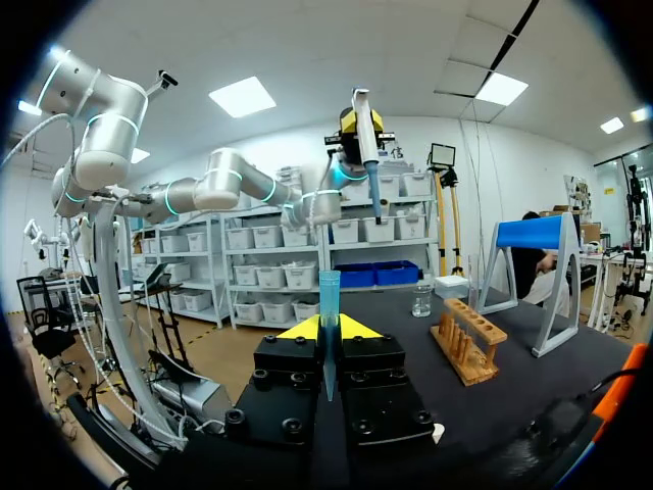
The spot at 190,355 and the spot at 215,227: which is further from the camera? The spot at 215,227.
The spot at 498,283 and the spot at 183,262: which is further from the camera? The spot at 183,262.
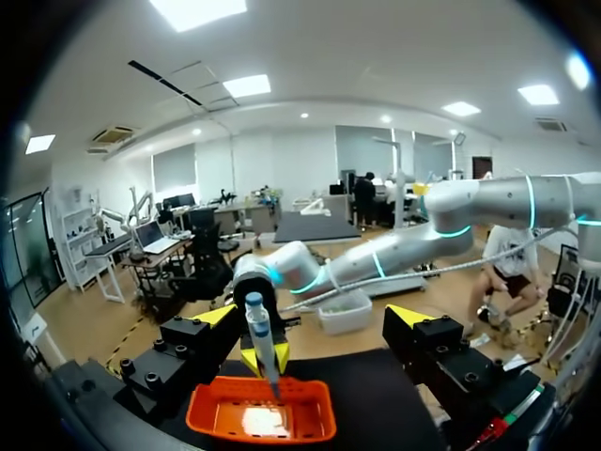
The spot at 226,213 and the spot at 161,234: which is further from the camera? The spot at 226,213.
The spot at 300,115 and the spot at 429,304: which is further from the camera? The spot at 300,115.
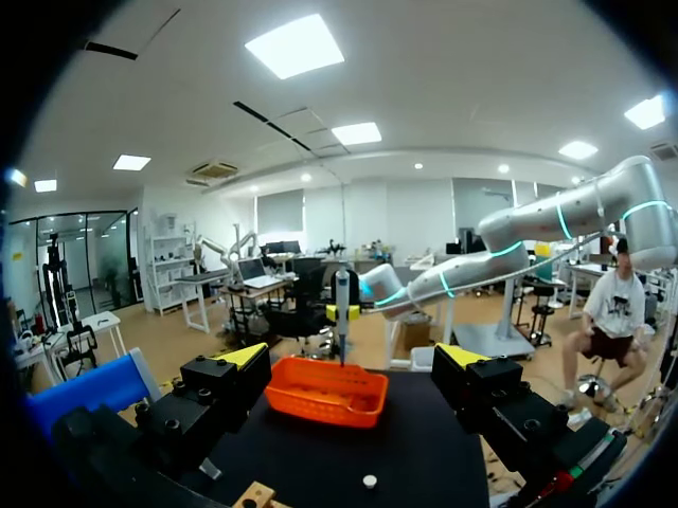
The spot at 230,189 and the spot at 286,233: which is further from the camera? The spot at 286,233.
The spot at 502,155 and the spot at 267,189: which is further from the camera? The spot at 267,189.
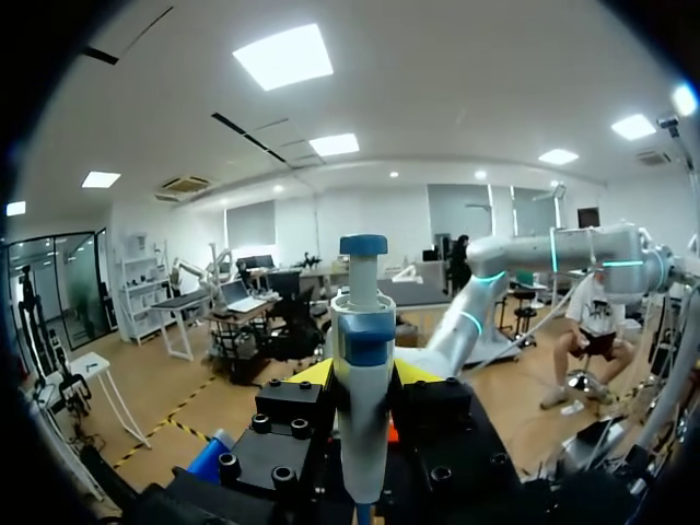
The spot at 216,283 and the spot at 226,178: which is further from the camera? The spot at 226,178.
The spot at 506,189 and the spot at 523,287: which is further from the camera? The spot at 506,189.
